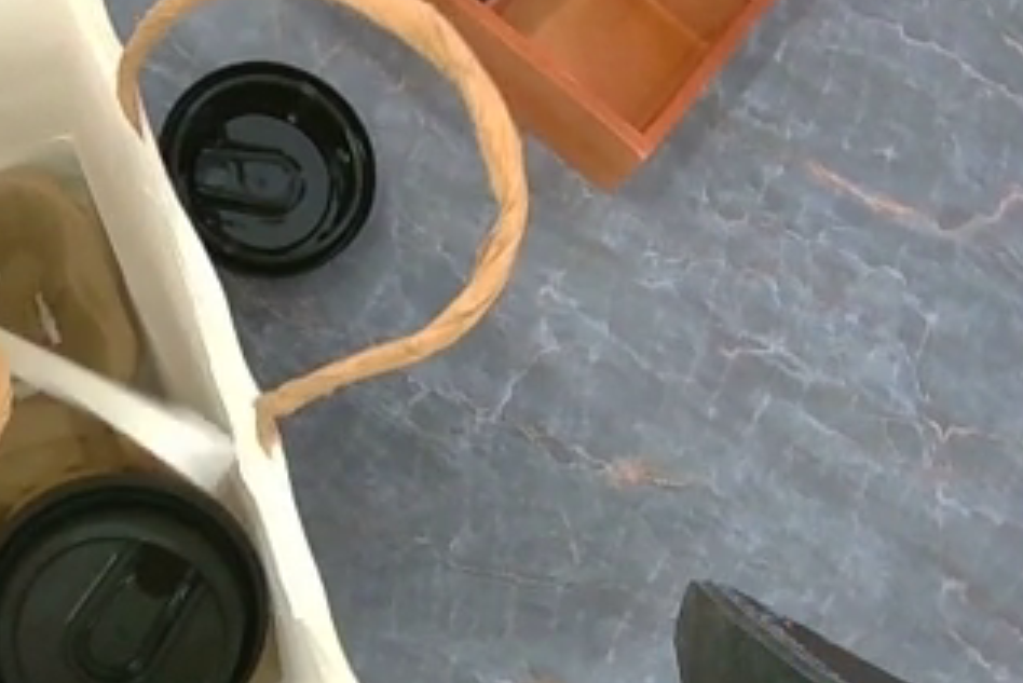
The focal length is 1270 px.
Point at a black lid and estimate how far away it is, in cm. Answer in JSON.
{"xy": [270, 156], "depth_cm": 53.1}
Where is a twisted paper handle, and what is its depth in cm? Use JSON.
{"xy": [386, 4], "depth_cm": 17.7}
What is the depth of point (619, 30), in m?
0.565
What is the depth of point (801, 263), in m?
0.568
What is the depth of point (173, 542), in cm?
36.1
